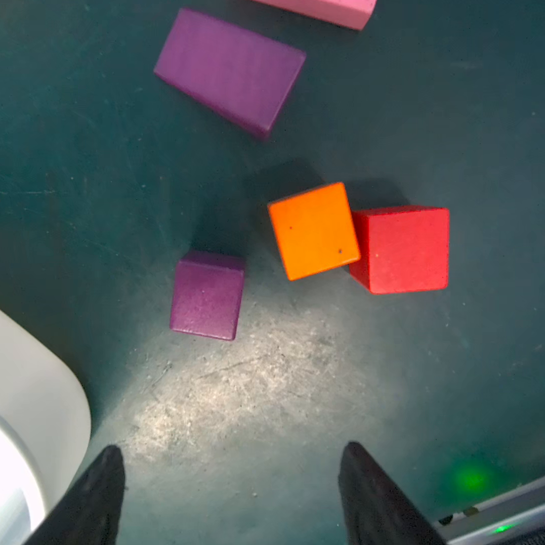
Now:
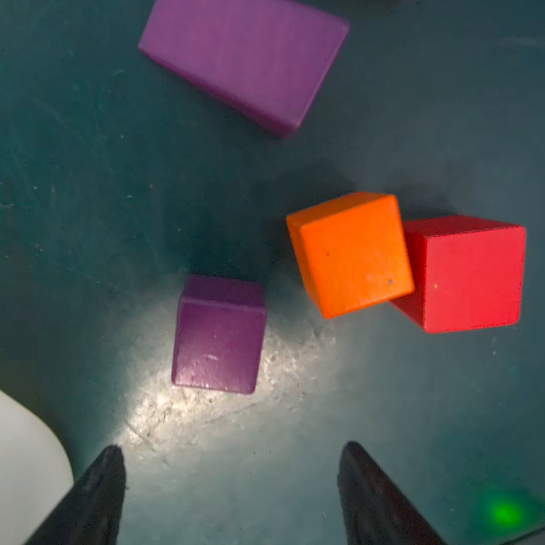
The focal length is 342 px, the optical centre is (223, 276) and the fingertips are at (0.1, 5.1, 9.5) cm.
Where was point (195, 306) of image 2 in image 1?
[188, 267]
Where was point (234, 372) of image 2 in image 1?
[218, 321]
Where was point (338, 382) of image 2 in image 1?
[312, 345]
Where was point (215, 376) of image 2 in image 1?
[203, 324]
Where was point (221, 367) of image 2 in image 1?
[208, 316]
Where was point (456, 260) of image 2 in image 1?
[393, 235]
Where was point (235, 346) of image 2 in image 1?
[219, 300]
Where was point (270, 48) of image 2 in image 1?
[248, 72]
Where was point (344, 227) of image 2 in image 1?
[303, 206]
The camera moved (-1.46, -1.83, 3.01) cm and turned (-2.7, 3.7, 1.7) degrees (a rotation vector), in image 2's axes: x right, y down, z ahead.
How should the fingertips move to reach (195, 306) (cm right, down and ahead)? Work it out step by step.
Match in image 1: (188, 267)
Lens distortion: small
Without the rotation = (188, 267) rotated by (2.7, -3.7, -1.7) degrees = (165, 252)
Shift in y = 252 − 306 = -54 px
Pixels from centre = 252 − 276 = -24 px
Depth = (focal length × move down − pixels from centre × move ahead) / shift = (342 × (-1.83) − (-24) × 3.01) / (-54) = (-625.86 − (-72.24)) / (-54) = -553.62 / (-54) = 10.3 cm
Right of the camera = (x − centre x) × depth / focal length = (195 − 223) × 10.3 / 342 = -0.8 cm
Down from the camera = (y − centre y) × depth / focal length = (306 − 276) × 10.3 / 342 = 0.9 cm
From the fingertips = (right, down, depth) − fingertips = (-0.8, 0.9, 10.3) − (0.1, 5.1, 9.5) = (-0.9, -4.2, 0.8) cm
Between the fingers? no
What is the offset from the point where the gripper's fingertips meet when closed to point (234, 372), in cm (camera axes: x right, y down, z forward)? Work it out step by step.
Match in image 1: (218, 321)
Lens distortion: small
Without the rotation = (218, 321) rotated by (2.7, -3.7, -1.7) degrees = (197, 305)
Shift in y = 305 − 372 = -67 px
Pixels from centre = 305 − 276 = 29 px
Depth = (focal length × move down − pixels from centre × move ahead) / shift = (342 × (-1.83) − 29 × 3.01) / (-67) = (-625.86 − 87.29) / (-67) = -713.15 / (-67) = 10.6 cm
Right of the camera ≈ 0.3 cm
Down from the camera ≈ 2.8 cm
From the fingertips = (right, down, depth) − fingertips = (0.3, 2.8, 10.6) − (0.1, 5.1, 9.5) = (0.2, -2.3, 1.1) cm
Between the fingers? no
